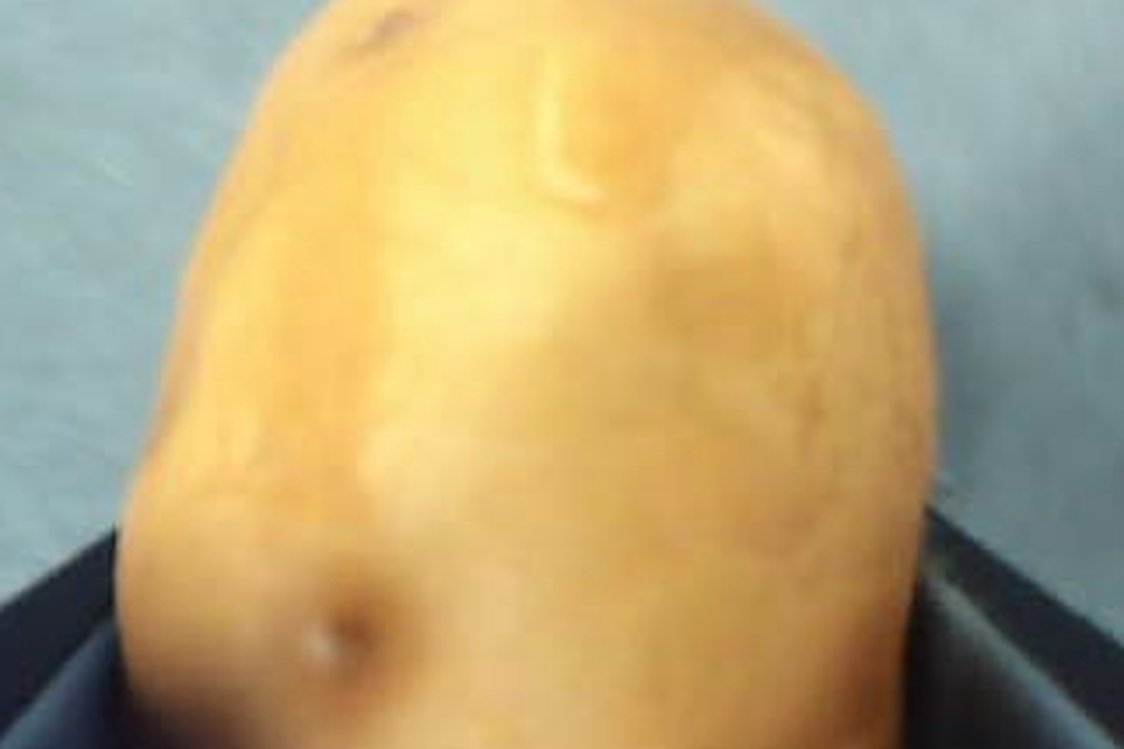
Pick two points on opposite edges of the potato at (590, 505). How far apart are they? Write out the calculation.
Physical size ≈ 5.2 cm
Edges: (127, 505), (922, 505)
Size in pixels = 922 - 127 = 795 px
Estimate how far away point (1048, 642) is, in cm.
10.5
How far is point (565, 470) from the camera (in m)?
0.089
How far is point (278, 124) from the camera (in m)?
0.110
